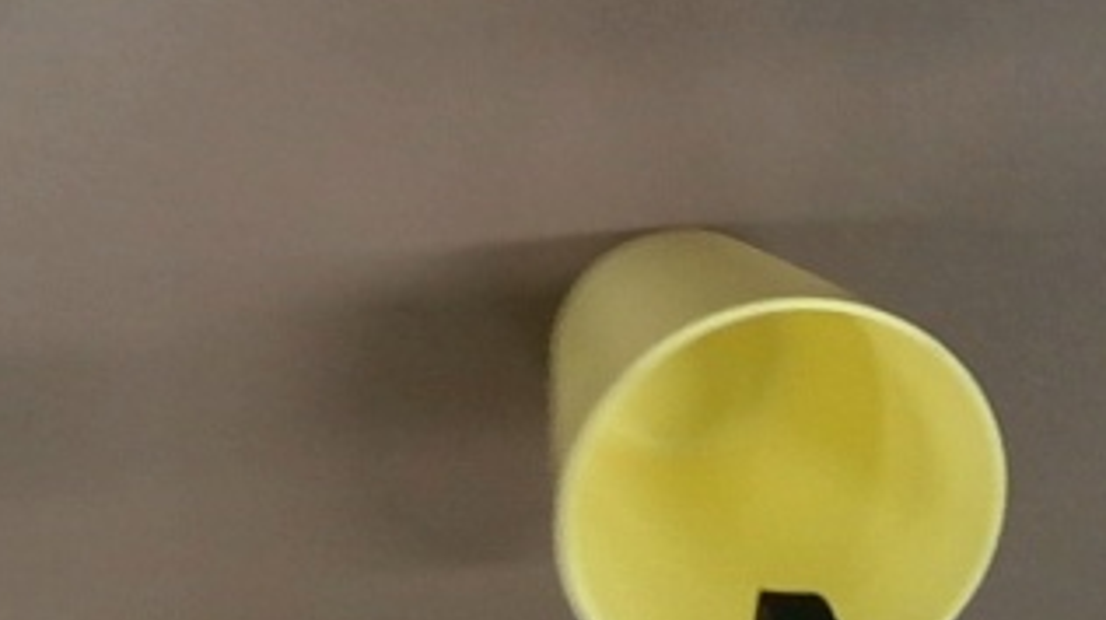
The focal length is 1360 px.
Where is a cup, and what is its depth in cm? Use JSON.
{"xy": [775, 495], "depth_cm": 28.0}
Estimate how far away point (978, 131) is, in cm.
30.1
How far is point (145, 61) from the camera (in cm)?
28.8
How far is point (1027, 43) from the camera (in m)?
0.30
